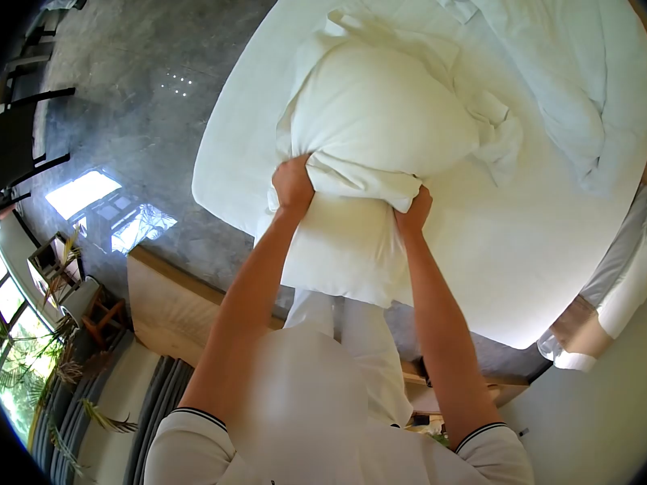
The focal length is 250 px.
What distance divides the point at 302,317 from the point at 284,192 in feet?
1.248

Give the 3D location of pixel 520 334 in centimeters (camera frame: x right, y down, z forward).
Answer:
(106.1, 51.4, 96.6)

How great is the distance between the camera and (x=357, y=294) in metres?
0.615

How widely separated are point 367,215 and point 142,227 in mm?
3153

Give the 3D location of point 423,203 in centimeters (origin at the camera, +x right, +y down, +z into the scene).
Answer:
(21.1, -8.4, 49.3)

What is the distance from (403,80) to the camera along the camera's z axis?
339mm

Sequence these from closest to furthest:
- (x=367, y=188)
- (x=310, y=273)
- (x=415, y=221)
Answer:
(x=367, y=188), (x=415, y=221), (x=310, y=273)

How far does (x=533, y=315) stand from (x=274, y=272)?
4.319 ft

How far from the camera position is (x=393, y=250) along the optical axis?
54.0 centimetres

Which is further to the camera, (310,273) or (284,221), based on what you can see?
(310,273)

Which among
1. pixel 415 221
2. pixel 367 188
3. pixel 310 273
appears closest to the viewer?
pixel 367 188

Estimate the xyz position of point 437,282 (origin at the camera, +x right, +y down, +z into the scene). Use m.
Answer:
(0.201, 0.072, 0.403)

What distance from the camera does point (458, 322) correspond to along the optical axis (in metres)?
0.336

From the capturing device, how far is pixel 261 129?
52.5cm

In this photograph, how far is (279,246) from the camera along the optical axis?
0.434 meters

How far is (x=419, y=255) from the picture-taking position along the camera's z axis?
17.80 inches

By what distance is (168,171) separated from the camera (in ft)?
3.765

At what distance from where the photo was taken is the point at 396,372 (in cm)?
58.0

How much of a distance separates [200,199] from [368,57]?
55.9 cm

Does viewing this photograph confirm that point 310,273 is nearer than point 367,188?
No

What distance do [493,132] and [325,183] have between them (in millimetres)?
426

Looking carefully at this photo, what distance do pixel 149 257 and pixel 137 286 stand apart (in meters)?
0.335
